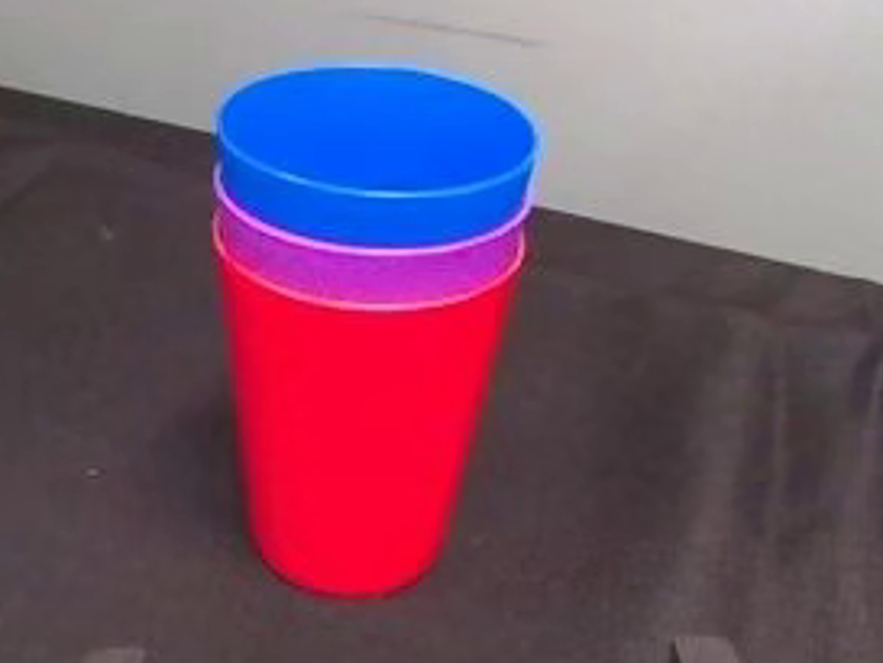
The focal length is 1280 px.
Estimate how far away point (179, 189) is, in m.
0.46
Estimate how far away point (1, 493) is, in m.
0.31
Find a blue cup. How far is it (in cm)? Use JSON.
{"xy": [337, 153], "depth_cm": 28.2}
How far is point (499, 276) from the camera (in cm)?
24.9
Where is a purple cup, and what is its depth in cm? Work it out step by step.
Position in the image: (367, 276)
Opposite edges: (222, 236), (515, 264)
Span in pixels = √((515 − 222)² + (264 − 236)²) = 294 px
Actual span ≈ 5.7 cm
Depth = focal length × actual span ÷ span in pixels = 1280 × 5.7 ÷ 294 = 24.8 cm
